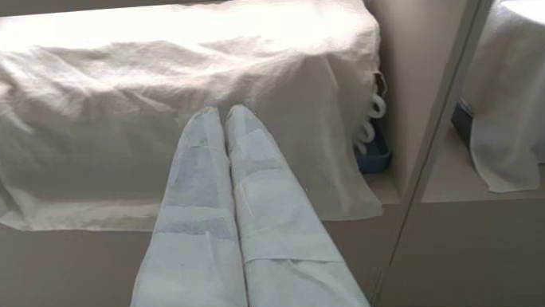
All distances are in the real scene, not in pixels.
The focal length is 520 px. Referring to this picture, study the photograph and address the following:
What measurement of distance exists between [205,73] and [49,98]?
0.262 metres

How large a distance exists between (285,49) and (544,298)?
0.786 meters

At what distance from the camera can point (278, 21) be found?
0.890 m

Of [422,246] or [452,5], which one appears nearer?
[452,5]

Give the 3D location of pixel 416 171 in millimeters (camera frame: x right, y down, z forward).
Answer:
(220, 27, 865)

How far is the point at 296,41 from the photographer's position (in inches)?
33.63

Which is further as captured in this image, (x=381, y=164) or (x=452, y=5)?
(x=381, y=164)

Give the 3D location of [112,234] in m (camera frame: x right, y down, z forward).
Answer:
(-0.280, 0.142, 0.878)

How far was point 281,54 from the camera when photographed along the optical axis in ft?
2.755

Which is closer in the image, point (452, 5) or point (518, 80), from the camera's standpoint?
point (452, 5)

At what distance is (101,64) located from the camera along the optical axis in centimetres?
84.1

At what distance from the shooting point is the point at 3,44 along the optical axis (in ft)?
2.715

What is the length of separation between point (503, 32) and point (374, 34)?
0.200 m

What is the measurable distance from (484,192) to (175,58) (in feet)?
1.858

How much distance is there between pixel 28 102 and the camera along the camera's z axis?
2.639 feet

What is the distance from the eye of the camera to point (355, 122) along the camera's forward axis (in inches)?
35.07

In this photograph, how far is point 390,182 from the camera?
3.074ft

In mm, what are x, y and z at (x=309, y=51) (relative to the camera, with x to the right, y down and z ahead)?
(54, -161, 836)

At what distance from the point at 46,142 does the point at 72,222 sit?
14.4 centimetres

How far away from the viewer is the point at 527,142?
3.066 ft

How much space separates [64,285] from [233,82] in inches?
20.96
